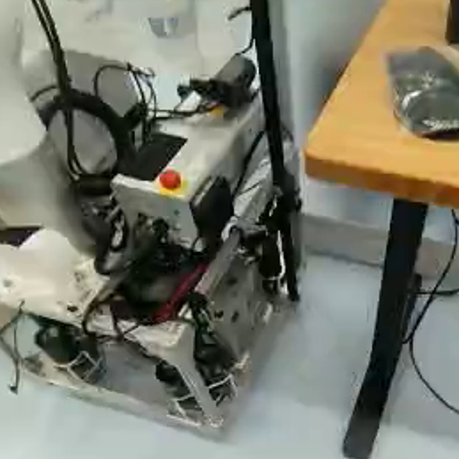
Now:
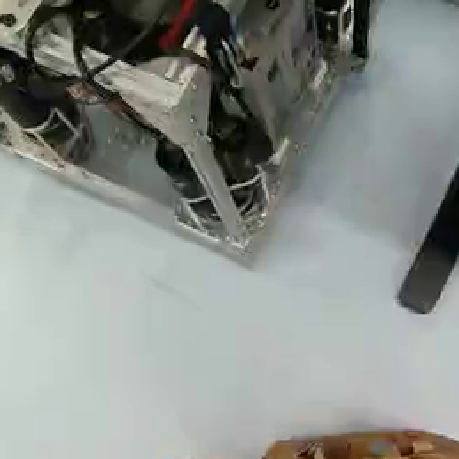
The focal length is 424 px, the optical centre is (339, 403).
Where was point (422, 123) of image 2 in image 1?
[343, 332]
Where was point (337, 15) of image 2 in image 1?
[276, 279]
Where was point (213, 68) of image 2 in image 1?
[195, 323]
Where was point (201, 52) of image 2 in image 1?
[188, 316]
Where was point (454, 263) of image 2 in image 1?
[380, 419]
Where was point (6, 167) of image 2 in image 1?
[38, 393]
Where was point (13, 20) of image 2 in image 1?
[75, 308]
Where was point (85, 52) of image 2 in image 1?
[120, 323]
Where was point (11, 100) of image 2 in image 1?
[55, 349]
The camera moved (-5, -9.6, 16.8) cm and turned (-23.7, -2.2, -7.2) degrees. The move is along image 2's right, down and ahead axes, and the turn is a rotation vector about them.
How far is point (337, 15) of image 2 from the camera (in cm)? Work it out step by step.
In image 1: (276, 279)
Lens distortion: too large to triangulate
Depth by eye ~ 64.1 cm
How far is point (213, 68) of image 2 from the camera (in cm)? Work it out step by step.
In image 1: (195, 323)
Lens distortion: too large to triangulate
Depth by eye ~ 37.7 cm
